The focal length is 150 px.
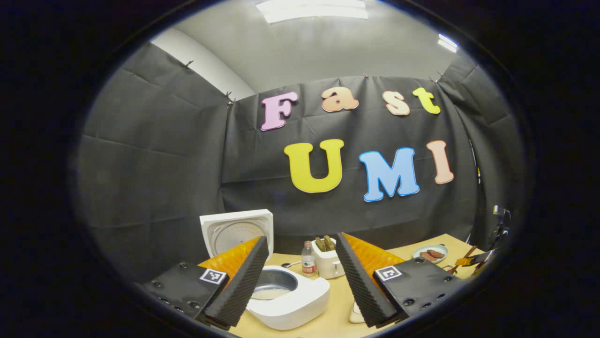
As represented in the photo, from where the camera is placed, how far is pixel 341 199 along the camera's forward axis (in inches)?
31.72

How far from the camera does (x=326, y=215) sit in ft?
2.671

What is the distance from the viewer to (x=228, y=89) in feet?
6.400

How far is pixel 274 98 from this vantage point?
1.098m

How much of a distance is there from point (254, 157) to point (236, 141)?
25.6 centimetres

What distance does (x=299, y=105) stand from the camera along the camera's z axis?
1010mm

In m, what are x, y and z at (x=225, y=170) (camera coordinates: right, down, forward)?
(-0.575, -0.011, 1.049)

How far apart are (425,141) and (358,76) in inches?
28.83

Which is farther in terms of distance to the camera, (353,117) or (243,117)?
(243,117)

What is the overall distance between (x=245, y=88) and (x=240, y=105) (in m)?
1.858

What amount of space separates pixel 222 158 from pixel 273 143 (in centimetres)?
47.2

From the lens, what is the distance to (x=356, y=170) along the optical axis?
2.658ft

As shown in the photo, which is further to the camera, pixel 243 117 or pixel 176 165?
pixel 243 117

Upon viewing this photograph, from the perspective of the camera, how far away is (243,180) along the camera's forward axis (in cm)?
98.8

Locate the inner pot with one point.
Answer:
(276, 287)

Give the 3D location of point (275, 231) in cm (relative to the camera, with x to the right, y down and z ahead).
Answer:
(-15.7, 42.9, 87.1)

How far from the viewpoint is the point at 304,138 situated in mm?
937

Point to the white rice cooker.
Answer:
(300,301)

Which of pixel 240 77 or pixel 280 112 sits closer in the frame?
pixel 280 112
